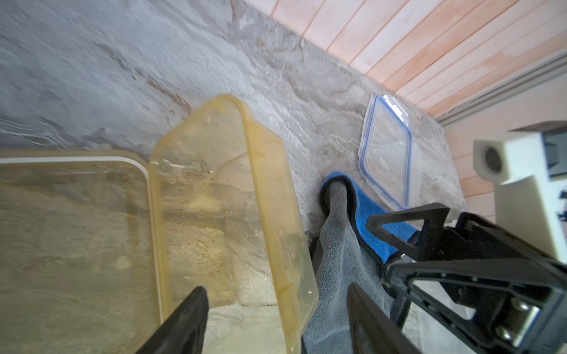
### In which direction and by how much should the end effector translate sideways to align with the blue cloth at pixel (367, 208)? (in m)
Right by 0.124 metres.

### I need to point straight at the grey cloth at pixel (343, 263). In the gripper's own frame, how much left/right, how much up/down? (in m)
Right by 0.079 metres and down by 0.106 metres.

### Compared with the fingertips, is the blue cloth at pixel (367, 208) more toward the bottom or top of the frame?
Top.

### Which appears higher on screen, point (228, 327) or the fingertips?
The fingertips.

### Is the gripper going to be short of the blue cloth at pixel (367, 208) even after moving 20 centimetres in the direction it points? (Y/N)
N.

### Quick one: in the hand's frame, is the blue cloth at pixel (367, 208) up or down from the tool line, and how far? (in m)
Down by 0.069 metres.

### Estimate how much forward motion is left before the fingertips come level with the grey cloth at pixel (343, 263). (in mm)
112 millimetres.

